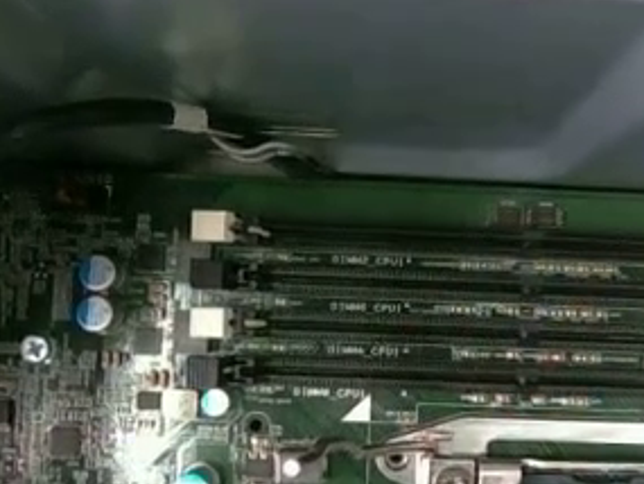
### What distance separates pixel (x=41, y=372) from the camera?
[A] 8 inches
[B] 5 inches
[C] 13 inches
[A]

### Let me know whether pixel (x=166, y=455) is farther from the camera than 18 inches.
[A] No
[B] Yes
[A]

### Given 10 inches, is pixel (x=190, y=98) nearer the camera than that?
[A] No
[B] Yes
[B]

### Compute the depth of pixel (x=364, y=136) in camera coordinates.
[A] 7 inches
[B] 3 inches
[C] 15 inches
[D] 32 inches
[A]

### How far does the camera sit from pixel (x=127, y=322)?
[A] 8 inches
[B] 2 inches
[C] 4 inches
[A]

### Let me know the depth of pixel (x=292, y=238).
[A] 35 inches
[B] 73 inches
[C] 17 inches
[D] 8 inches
[D]

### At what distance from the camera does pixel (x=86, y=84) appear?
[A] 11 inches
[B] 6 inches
[B]

